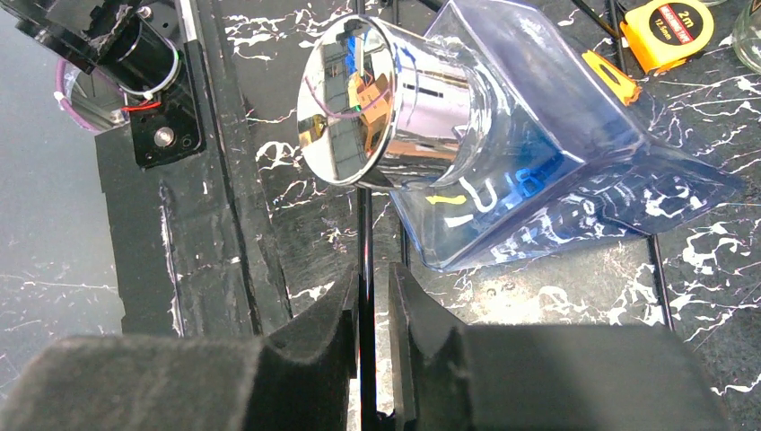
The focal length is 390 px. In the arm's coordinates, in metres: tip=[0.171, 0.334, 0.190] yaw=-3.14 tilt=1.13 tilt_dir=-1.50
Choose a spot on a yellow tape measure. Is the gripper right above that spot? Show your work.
Yellow tape measure: pixel (667, 27)
Where the gripper would land: (406, 294)
Gap right in the image ≈ 0.220 m
Gap up in the image ≈ 0.209 m
Image right, in the arm's axes = (cos(yaw), sin(yaw)) = (cos(-3.14), sin(-3.14)) = (-1.000, -0.002)
Image up, in the arm's axes = (-sin(yaw), cos(yaw)) = (0.002, -1.000)
Move = gap right · image right + gap up · image up = 0.220 · (-1.000, -0.002) + 0.209 · (0.002, -1.000) = (-0.220, -0.209) m
Target = tip + move = (0.171, 0.334) + (-0.220, -0.209) = (-0.049, 0.125) m
Distance to move = √((-0.220)² + (-0.209)²) = 0.303 m
Lined up (within 0.02 m)? 0.303 ≥ 0.02, so no
